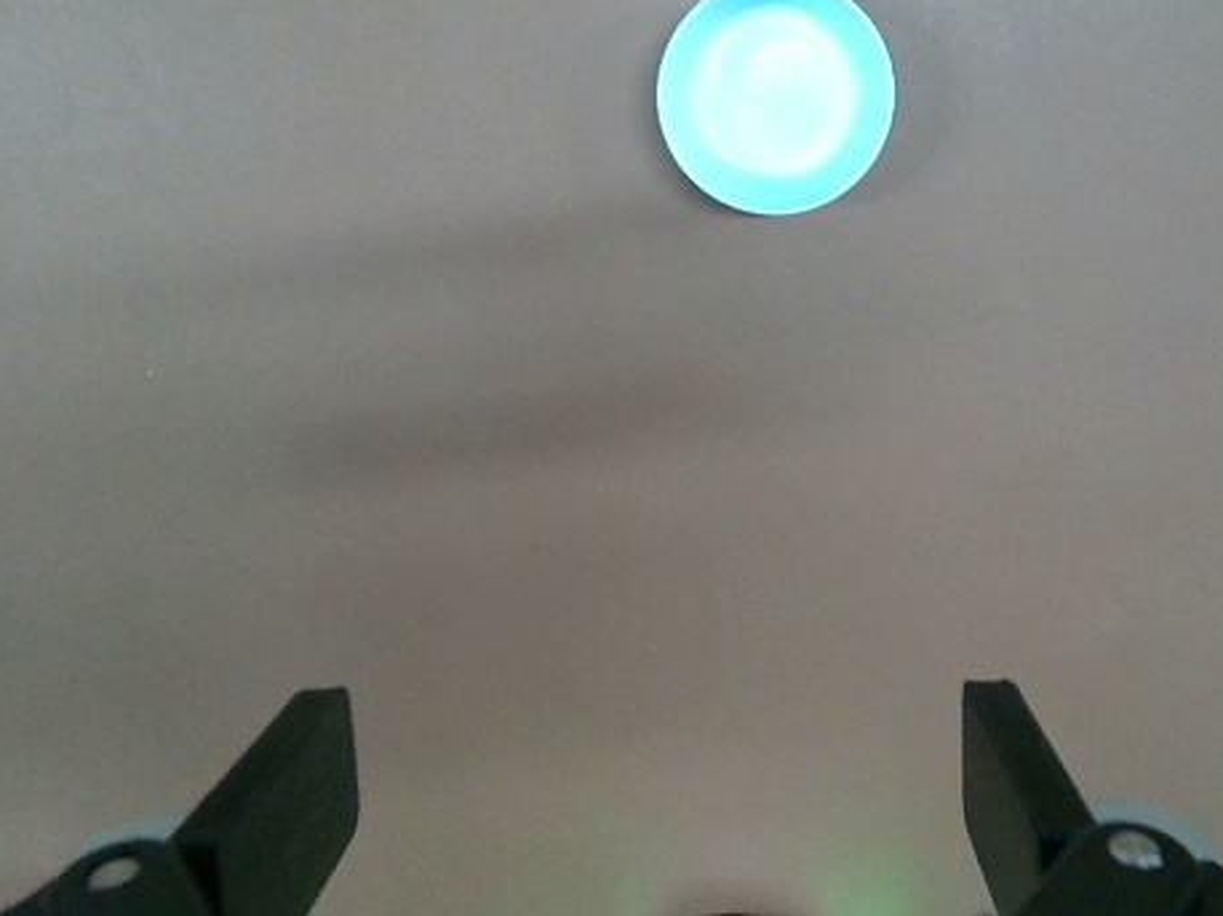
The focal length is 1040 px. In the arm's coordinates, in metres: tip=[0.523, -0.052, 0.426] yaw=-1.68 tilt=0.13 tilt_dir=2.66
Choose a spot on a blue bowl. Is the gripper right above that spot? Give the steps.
Blue bowl: at (775, 94)
Going straight down, the gripper lands at: (737, 248)
Gap right in the picture ≈ 0.021 m
Gap up in the picture ≈ 0.085 m
Picture right, in the arm's axes = (cos(yaw), sin(yaw)) = (cos(-1.68), sin(-1.68)) = (-0.109, -0.994)
Picture up, in the arm's axes = (-sin(yaw), cos(yaw)) = (0.994, -0.109)
Move = gap right × picture right + gap up × picture up = 0.021 × (-0.109, -0.994) + 0.085 × (0.994, -0.109) = (0.082, -0.030) m
Goal = tip + move = (0.523, -0.052) + (0.082, -0.030) = (0.605, -0.082) m
Distance to move = √(0.082² + (-0.030)²) = 0.087 m
Lined up (within 0.02 m)? 0.087 ≥ 0.02, so no
